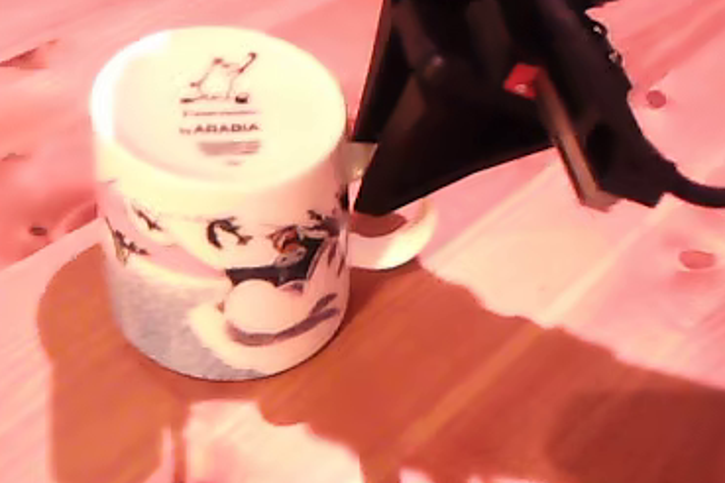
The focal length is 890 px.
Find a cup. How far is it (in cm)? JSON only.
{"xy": [228, 163], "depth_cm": 24.1}
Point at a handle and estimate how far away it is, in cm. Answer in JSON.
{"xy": [380, 252], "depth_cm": 31.7}
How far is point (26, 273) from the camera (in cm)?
31.0
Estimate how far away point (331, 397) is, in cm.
30.3
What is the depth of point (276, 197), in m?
0.243
